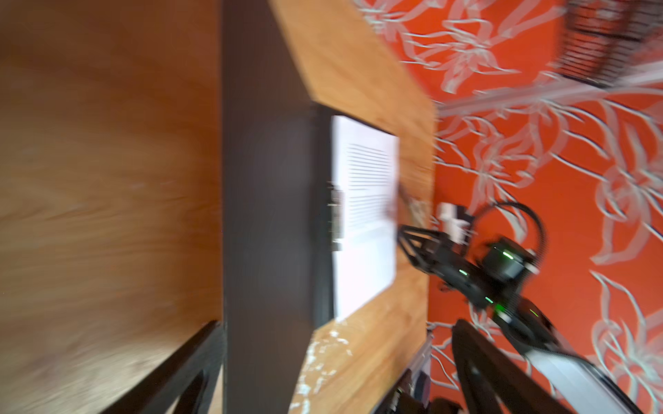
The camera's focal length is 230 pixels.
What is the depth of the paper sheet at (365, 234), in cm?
41.2
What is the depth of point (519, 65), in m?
0.596
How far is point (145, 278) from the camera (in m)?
0.182
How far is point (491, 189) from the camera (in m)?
0.741
